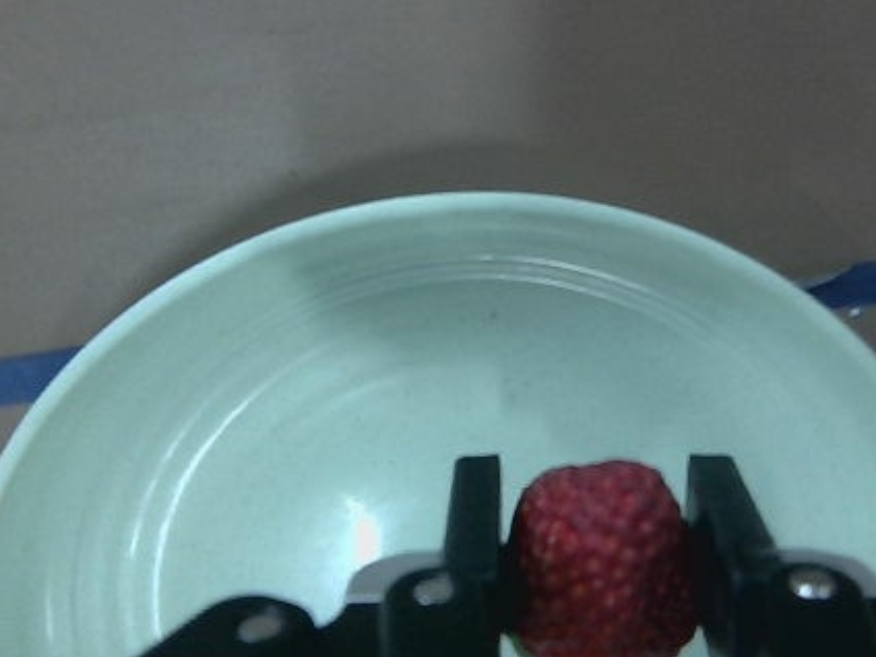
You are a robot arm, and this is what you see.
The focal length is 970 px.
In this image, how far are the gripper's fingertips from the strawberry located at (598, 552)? 2.8 cm
